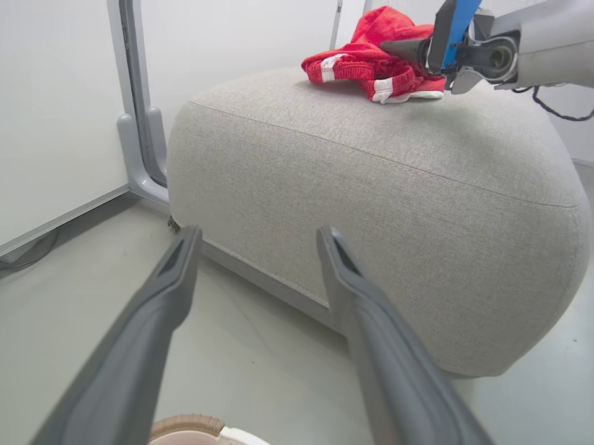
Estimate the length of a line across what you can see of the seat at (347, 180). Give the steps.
Real span ≈ 52.7 cm
Edges: (179, 111), (583, 277)
Apparent span = √((583 − 179)² + (277 − 111)²) = 437 px
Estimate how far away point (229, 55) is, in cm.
87.3
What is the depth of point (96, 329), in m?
0.496
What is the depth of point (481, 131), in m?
0.334
